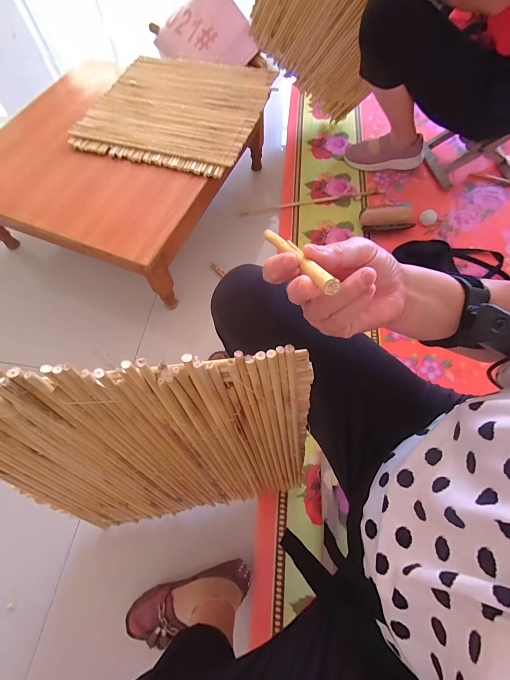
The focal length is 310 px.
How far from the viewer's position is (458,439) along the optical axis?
26.8cm

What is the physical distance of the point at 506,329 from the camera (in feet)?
0.820

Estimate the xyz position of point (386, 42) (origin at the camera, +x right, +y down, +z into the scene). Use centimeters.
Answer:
(31.7, -72.1, 76.3)

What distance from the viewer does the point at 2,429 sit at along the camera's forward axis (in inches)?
13.44

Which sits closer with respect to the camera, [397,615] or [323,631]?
[397,615]

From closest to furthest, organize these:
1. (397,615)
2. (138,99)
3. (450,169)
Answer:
(397,615), (138,99), (450,169)

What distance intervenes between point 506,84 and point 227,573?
1.287 meters

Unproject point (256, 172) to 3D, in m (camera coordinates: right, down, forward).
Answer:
(0.003, -0.615, 1.142)

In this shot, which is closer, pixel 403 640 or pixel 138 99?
pixel 403 640

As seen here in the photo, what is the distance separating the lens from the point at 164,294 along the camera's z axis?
823 millimetres

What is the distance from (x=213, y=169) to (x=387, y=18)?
1.738 feet

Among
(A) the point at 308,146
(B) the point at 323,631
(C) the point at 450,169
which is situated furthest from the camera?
(A) the point at 308,146

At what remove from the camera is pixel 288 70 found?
1.125 metres

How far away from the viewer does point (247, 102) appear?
87.9 cm

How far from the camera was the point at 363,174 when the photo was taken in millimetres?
1096

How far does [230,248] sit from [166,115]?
18.04 inches

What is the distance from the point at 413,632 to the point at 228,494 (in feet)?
1.353

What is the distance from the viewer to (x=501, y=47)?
2.401 feet

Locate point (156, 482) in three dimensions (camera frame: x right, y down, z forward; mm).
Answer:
(-166, 239, 510)

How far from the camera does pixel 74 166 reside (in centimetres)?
83.5

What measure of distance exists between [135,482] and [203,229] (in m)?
0.903

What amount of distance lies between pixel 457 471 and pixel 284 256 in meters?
0.228
